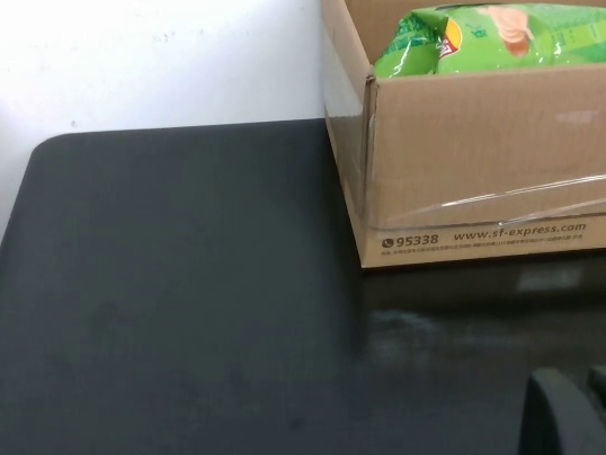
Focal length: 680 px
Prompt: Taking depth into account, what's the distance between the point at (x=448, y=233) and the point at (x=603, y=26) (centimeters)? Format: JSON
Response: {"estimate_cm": 17.0}

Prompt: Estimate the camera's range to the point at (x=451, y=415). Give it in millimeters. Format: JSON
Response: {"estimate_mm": 392}

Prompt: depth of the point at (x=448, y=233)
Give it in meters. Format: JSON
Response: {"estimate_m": 0.472}

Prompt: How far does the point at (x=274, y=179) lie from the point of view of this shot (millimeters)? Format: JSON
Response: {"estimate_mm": 583}

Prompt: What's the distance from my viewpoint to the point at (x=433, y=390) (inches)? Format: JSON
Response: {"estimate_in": 16.0}

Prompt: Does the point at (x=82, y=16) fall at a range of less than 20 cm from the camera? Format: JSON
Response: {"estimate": false}

